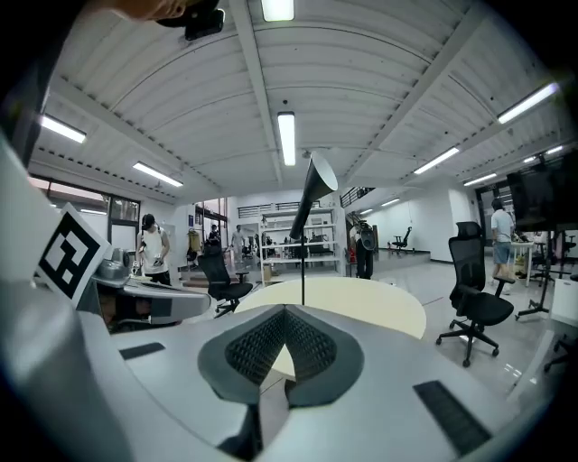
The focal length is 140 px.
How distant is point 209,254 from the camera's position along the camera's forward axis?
6.687 feet

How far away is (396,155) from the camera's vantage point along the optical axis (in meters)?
2.491

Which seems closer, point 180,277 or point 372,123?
point 372,123

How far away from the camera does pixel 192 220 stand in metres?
5.267

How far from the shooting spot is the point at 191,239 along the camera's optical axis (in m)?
4.778

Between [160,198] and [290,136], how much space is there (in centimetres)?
469.2

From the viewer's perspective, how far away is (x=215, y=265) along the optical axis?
6.858 ft

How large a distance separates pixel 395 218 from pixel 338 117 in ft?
16.768

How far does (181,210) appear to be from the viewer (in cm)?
465.8

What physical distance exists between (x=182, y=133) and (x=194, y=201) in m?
3.004

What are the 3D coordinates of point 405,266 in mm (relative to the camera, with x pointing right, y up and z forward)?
(4074, -1034, 3743)

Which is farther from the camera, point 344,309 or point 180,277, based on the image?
point 180,277

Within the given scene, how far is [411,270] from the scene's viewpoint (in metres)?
3.317

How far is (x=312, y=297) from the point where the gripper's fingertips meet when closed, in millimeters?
843

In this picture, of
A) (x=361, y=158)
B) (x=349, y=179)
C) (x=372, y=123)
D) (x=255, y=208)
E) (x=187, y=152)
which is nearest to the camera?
(x=372, y=123)

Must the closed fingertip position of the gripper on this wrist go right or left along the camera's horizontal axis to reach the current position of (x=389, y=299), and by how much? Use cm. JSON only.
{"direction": "right", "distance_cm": 62.3}

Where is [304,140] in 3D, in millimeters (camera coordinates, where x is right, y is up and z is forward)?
(358, 1824, 2261)

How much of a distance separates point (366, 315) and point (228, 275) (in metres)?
2.226

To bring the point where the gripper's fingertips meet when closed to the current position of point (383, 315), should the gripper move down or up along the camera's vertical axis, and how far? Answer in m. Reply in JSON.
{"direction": "down", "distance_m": 0.322}

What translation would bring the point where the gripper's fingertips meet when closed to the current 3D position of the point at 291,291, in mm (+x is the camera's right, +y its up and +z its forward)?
(47, -355, 872)

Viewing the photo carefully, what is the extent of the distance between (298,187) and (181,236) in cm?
478.4

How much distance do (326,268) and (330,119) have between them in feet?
12.157

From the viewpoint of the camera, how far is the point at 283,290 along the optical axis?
1.002 metres

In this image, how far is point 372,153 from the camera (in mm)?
2287

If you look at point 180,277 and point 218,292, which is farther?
point 180,277

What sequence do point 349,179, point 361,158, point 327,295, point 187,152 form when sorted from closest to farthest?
point 327,295 → point 187,152 → point 361,158 → point 349,179

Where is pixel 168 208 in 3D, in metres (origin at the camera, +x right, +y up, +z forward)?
(-4.312, 1.017, 4.060)
